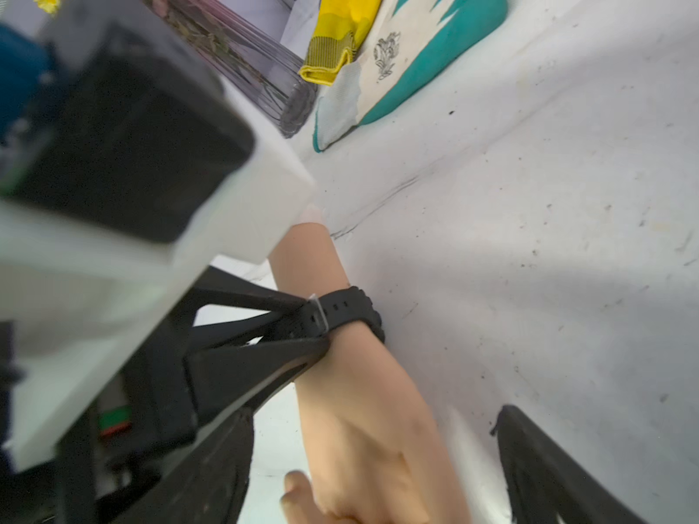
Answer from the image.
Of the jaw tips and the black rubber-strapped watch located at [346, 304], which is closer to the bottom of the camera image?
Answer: The jaw tips.
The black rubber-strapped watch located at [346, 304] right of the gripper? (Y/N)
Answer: N.
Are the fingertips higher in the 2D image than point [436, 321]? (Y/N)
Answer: N.
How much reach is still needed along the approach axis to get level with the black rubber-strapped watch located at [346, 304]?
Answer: 3.0 in.
